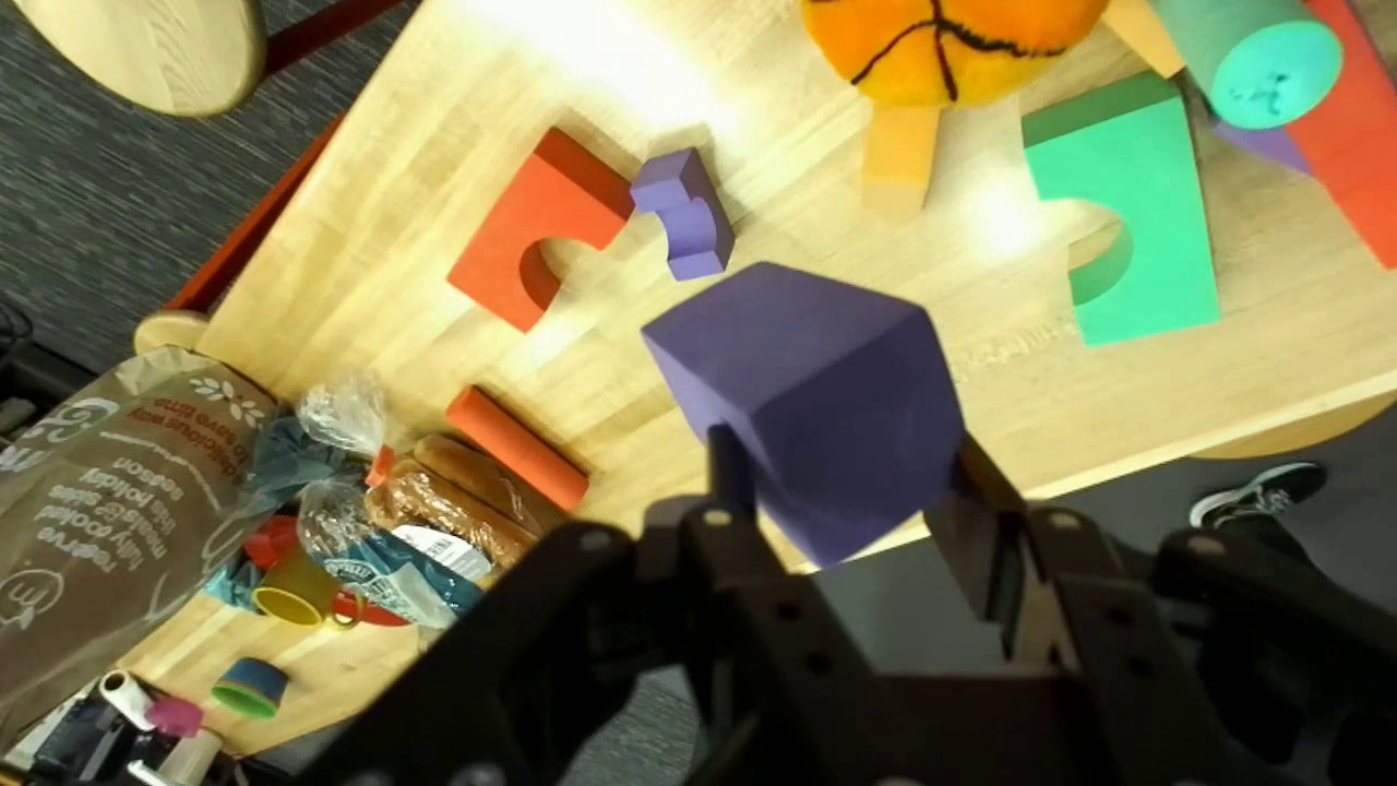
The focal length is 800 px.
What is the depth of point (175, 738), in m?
1.965
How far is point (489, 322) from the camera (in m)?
0.686
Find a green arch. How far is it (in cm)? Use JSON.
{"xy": [1167, 217], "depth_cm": 43.4}
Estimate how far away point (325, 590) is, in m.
1.120
